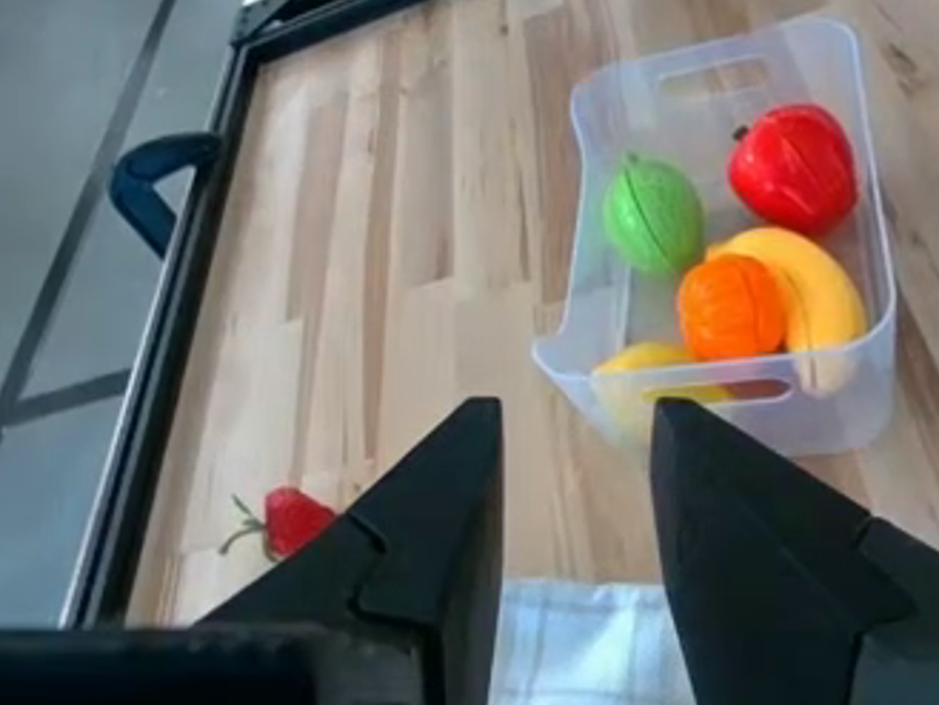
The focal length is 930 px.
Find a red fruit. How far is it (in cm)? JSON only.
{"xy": [792, 161], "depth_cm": 42.4}
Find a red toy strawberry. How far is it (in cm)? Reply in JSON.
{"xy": [295, 515], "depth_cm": 44.6}
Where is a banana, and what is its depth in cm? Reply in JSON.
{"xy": [829, 321], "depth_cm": 38.4}
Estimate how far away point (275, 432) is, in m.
0.512
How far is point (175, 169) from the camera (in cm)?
70.1
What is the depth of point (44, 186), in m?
2.817
